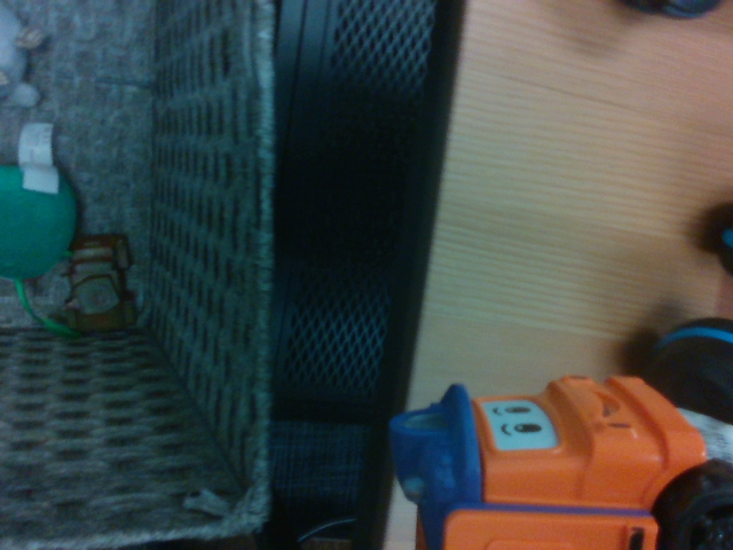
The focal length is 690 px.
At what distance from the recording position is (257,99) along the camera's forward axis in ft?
1.039

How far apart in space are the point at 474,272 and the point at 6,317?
0.445m

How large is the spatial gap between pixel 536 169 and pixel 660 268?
0.223ft

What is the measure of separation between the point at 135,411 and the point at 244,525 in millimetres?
137

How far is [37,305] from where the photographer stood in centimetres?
56.2

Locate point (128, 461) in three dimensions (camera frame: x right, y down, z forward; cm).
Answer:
(-12.8, 10.3, 37.6)

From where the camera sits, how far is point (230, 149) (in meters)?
0.358

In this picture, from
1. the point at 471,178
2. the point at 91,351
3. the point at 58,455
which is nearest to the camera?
the point at 471,178

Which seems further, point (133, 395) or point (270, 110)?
point (133, 395)

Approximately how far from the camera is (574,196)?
0.261 meters

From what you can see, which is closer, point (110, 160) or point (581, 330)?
point (581, 330)

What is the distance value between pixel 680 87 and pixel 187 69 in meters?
0.303

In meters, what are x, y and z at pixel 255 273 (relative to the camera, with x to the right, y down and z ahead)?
(-0.052, 0.002, 0.324)

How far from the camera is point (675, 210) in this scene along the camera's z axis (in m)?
0.274

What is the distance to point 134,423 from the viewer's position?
1.375 ft

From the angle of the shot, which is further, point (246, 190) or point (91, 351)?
point (91, 351)

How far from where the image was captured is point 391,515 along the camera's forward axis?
9.97 inches

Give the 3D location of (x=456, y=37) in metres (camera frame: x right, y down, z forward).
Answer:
(0.030, -0.080, 0.240)

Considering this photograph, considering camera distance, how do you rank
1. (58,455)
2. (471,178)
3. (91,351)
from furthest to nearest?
(91,351) → (58,455) → (471,178)

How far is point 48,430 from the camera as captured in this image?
0.400m

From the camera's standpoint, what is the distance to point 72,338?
0.551m

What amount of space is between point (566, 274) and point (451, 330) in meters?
0.050

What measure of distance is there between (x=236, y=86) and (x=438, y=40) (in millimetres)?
133
